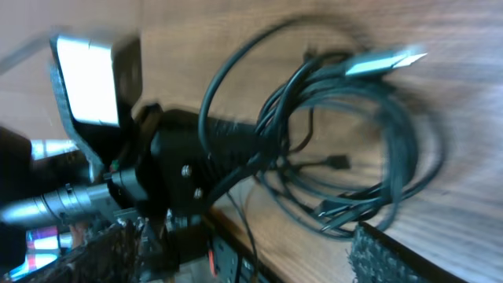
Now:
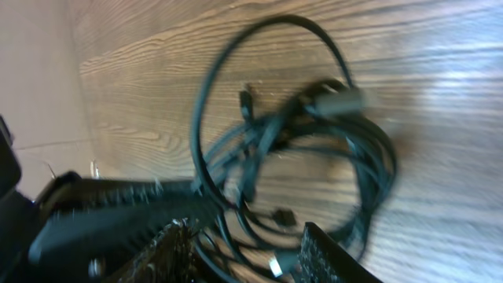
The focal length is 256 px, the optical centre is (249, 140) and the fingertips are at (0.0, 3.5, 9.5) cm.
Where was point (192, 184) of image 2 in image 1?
[256, 124]
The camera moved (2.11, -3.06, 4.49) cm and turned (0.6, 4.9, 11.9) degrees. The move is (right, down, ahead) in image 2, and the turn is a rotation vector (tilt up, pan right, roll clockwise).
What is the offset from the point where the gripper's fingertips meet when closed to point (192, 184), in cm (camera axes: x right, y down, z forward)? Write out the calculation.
Same point in image 1: (256, 124)
Lens distortion: small
With the camera's turn undone = (256, 124) rotated by (-0.6, -4.9, -11.9) degrees = (231, 128)
Parallax in y = 128 - 184 = -56 px
Pixels from centre = 128 - 140 = -12 px
Depth = (focal length × move down - pixels from centre × move ahead) / parallax = (256 × (-3.06) - (-12) × 4.49) / (-56) = (-783.36 - (-53.88)) / (-56) = -729.48 / (-56) = 13.0 cm
Right of the camera = (x - centre x) × depth / focal length = (192 - 249) × 13.0 / 256 = -2.9 cm
Down from the camera = (y - centre y) × depth / focal length = (184 - 140) × 13.0 / 256 = 2.2 cm
From the fingertips = (right, down, depth) - fingertips = (-2.9, 2.2, 13.0) - (0.0, 3.5, 9.5) = (-2.9, -1.3, 3.5) cm
Between the fingers? no
